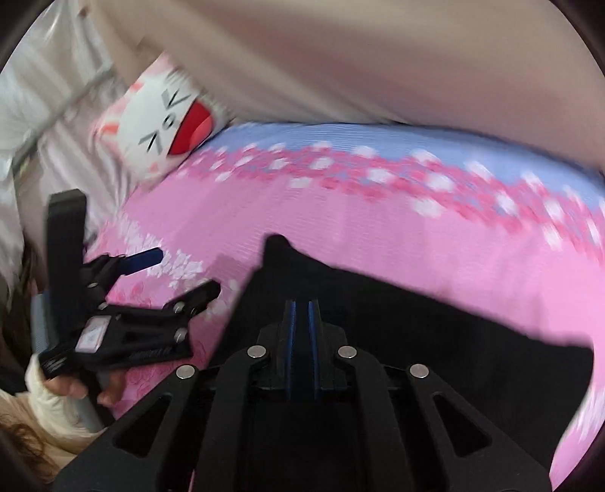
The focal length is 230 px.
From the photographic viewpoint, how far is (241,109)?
49.3 centimetres

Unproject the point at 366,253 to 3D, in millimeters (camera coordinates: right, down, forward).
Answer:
(65, 7, 229)

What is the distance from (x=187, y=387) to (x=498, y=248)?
271 millimetres

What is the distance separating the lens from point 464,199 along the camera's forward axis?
0.23m

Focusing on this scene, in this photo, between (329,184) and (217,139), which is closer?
(329,184)

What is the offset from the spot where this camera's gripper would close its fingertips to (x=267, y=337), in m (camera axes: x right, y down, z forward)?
(-0.015, 0.001, -0.039)

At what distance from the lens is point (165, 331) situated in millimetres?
122

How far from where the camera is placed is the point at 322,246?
0.818 ft

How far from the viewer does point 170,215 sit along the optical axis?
1.305 ft

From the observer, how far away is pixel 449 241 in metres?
0.20

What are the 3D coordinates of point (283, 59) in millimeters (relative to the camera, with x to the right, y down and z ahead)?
(-31, -309, 293)

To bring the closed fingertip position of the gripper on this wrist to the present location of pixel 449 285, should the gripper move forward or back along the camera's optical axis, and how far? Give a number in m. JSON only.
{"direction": "forward", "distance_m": 0.049}

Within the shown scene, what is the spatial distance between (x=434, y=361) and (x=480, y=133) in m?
0.35

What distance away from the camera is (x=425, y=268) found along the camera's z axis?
0.20m

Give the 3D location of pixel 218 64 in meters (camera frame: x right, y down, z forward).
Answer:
(-0.177, -0.383, 0.357)

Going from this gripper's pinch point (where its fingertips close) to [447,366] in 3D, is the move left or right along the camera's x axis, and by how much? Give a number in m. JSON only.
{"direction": "right", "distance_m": 0.097}

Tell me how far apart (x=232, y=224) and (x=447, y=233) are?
0.27 m

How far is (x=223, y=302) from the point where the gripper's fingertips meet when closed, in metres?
0.14

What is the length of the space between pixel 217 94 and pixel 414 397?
2.118ft

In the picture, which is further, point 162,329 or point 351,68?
point 351,68

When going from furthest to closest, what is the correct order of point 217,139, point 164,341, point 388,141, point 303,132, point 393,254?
point 217,139 → point 303,132 → point 388,141 → point 393,254 → point 164,341

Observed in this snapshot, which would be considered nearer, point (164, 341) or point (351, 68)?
point (164, 341)

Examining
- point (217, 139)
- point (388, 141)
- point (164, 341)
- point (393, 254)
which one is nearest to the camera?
point (164, 341)

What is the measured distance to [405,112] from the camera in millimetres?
303

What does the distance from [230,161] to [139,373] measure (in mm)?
426

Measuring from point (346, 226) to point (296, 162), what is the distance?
172 mm

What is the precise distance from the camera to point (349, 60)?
9.25 inches
